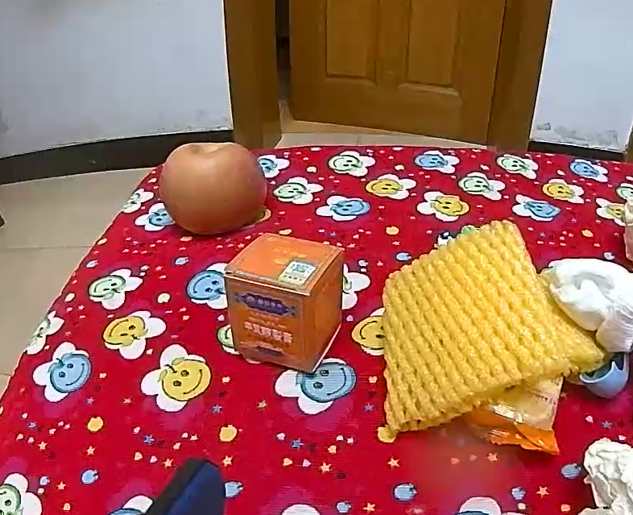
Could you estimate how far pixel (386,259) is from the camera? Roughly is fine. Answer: Approx. 31 centimetres
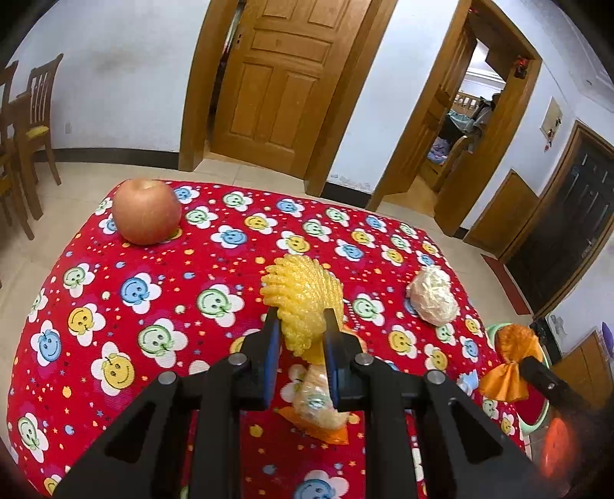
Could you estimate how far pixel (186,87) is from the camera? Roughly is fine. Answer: Approx. 97 centimetres
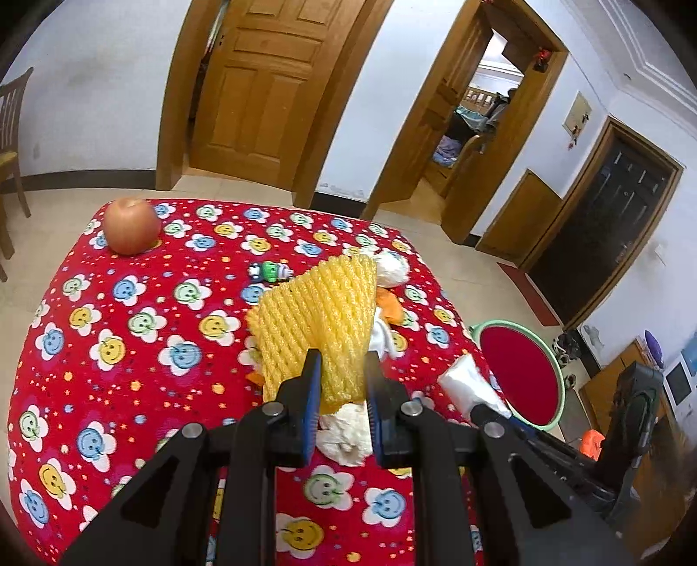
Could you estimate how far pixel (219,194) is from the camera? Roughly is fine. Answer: Approx. 141 centimetres
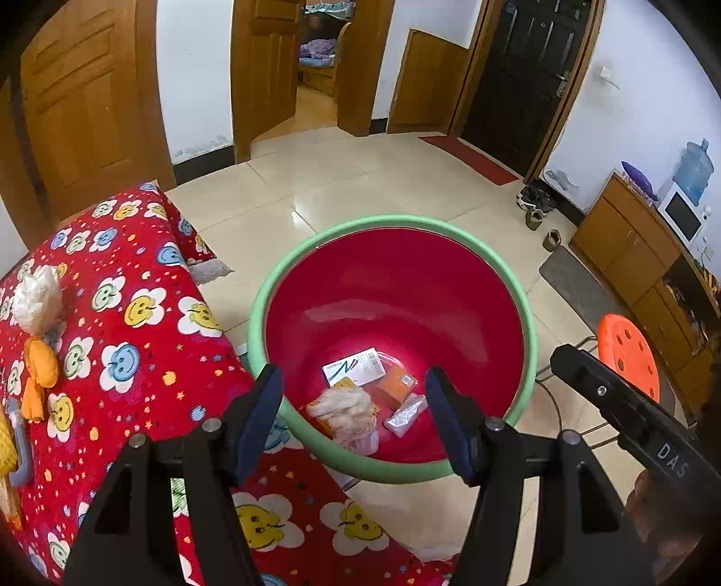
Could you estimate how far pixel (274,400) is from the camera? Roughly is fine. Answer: Approx. 10 centimetres
